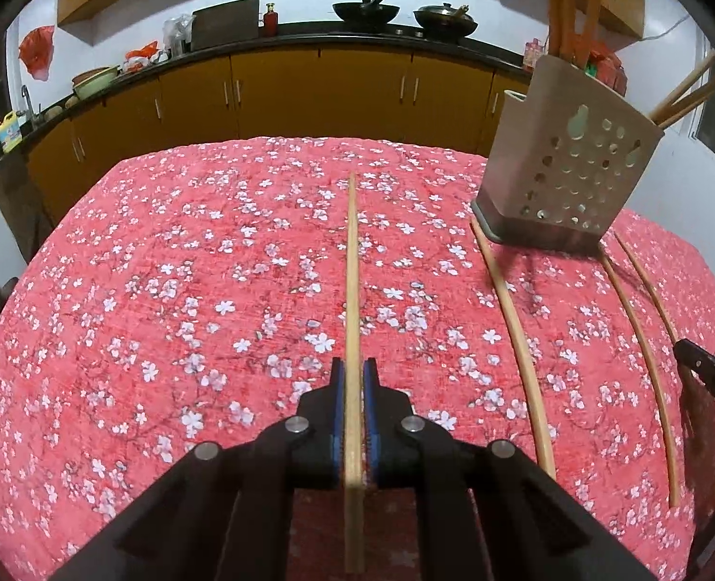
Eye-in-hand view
(1) dist the spot at pixel 413,543 to the perforated utensil holder located at 567,168?
[A] 8.1 centimetres [B] 13.6 centimetres [C] 23.0 centimetres [D] 4.8 centimetres
Solution: C
(2) Estimate the distance from the camera to the perforated utensil holder located at 567,168.
[A] 54.8 centimetres [B] 105.5 centimetres [C] 14.8 centimetres [D] 28.5 centimetres
Solution: C
(3) Distance of the spot at pixel 468,353 from the lens?
[A] 14.0 centimetres [B] 28.5 centimetres [C] 58.1 centimetres
Solution: A
(4) How far does the floral tablecloth located at 163,296 lie from the point of view of this shot?
[A] 8.7 centimetres [B] 44.2 centimetres [C] 14.9 centimetres [D] 25.7 centimetres
Solution: C
(5) Range to the spot at pixel 211,66?
[A] 156.5 centimetres [B] 86.1 centimetres
Solution: B
